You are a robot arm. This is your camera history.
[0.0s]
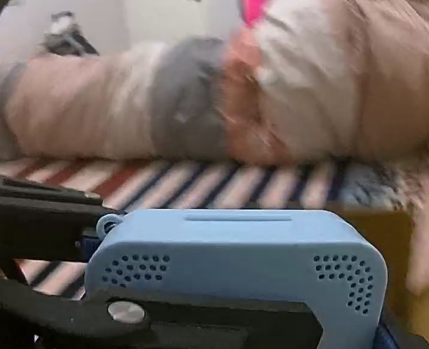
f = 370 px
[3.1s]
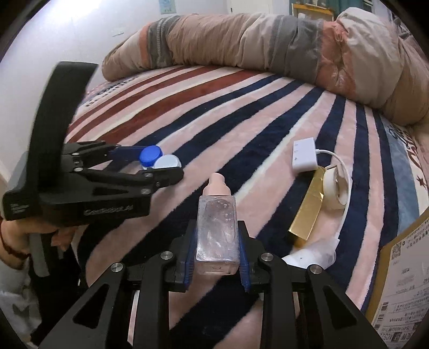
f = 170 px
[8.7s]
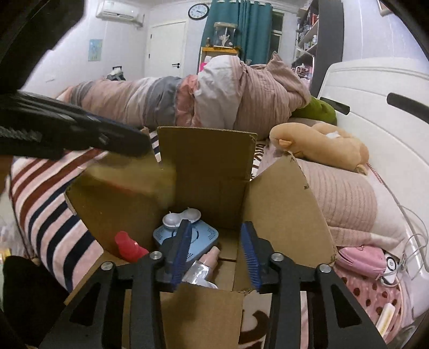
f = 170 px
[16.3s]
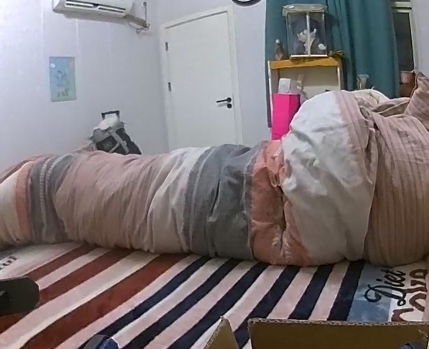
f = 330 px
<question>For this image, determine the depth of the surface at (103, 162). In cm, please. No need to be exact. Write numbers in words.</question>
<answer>Ninety-one centimetres</answer>
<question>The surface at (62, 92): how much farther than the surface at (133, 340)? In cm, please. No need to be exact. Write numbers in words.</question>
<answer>Two hundred twenty-one centimetres</answer>
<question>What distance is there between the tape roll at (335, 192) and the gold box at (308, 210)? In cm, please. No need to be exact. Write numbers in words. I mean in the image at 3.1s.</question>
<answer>Three centimetres</answer>
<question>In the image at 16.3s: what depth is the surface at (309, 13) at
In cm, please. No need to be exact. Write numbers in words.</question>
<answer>Two hundred fifty-nine centimetres</answer>
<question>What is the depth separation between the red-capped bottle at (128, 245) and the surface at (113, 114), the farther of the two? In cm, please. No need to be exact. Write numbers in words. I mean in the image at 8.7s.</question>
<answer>Forty-nine centimetres</answer>
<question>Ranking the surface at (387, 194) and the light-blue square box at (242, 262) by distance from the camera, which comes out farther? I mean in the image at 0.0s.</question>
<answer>The surface at (387, 194)</answer>
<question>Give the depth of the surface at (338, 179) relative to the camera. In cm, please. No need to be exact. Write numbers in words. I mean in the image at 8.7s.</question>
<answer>Twenty-eight centimetres</answer>
